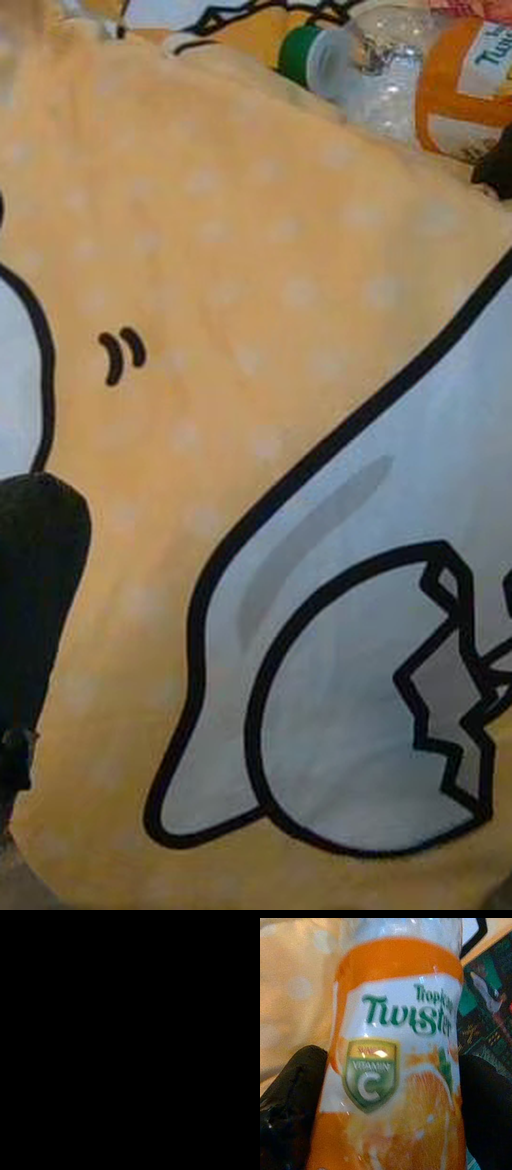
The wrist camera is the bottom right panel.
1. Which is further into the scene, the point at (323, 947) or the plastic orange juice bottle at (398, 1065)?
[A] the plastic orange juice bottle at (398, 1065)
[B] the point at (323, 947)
B
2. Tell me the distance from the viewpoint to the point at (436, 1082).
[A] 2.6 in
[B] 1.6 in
A
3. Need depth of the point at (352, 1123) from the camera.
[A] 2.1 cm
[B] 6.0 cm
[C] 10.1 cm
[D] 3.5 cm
B
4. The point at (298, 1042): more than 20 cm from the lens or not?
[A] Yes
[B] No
B
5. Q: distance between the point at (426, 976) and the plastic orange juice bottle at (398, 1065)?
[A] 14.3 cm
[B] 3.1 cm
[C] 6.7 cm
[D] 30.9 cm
B
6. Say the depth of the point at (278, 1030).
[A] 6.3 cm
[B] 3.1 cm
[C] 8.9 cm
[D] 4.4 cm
C
